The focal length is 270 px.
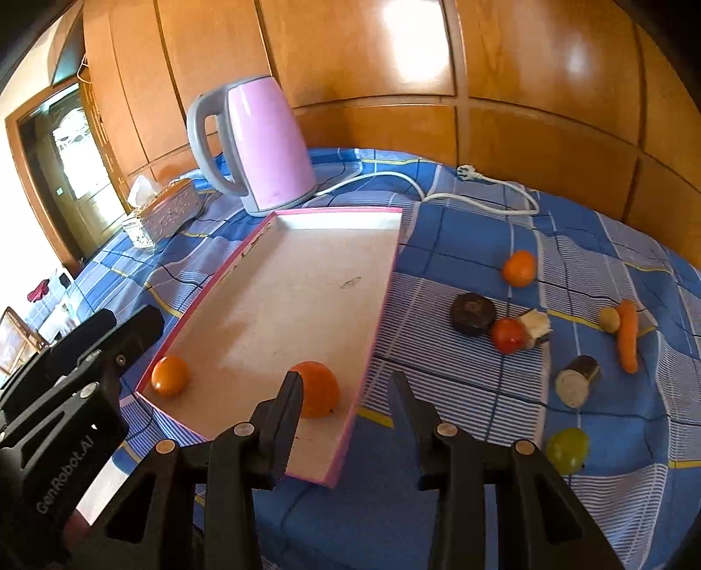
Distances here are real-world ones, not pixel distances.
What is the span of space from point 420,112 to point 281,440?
1.749ft

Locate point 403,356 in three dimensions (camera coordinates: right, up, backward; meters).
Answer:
(0.046, -0.039, -0.204)

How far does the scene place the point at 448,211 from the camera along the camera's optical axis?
0.319m

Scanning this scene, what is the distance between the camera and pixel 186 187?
0.478 m

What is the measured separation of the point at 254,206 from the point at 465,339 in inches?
14.79

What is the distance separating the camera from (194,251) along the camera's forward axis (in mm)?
400

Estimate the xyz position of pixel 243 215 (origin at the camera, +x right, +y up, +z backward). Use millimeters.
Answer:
(-186, 166, -453)

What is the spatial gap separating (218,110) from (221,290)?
0.905 ft

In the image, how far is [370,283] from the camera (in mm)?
262

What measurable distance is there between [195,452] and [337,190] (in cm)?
44.3

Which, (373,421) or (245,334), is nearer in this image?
(373,421)

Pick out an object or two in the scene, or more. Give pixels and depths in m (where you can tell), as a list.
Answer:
- green fruit [568,450]
- pink-rimmed white tray [299,286]: 0.278 m
- dark round fruit [474,314]: 0.201 m
- tissue box [169,211]: 0.451 m
- pink kettle [259,145]: 0.340 m
- tomato [509,336]: 0.180 m

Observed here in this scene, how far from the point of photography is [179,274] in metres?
0.360

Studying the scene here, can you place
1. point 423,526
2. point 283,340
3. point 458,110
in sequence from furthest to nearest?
point 458,110 → point 283,340 → point 423,526

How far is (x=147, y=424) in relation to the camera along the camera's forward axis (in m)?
0.188

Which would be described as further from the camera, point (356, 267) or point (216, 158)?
point (216, 158)

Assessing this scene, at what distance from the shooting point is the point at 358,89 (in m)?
0.395

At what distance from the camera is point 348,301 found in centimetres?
25.1
